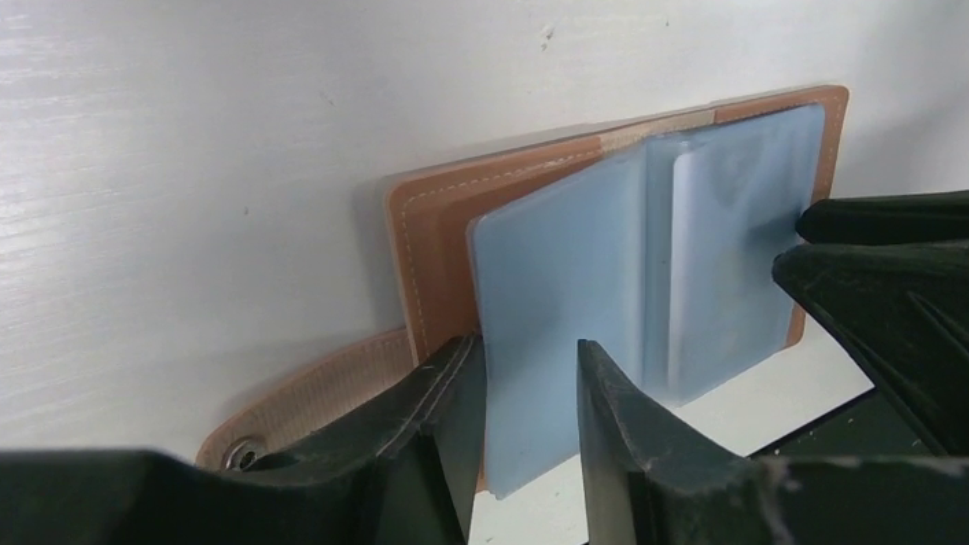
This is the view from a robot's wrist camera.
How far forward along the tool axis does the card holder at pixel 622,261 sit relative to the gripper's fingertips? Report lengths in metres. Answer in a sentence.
Measured along the approach axis, the fingertips are short of the card holder at pixel 622,261 by 0.034 metres.
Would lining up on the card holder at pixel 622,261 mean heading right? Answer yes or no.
yes
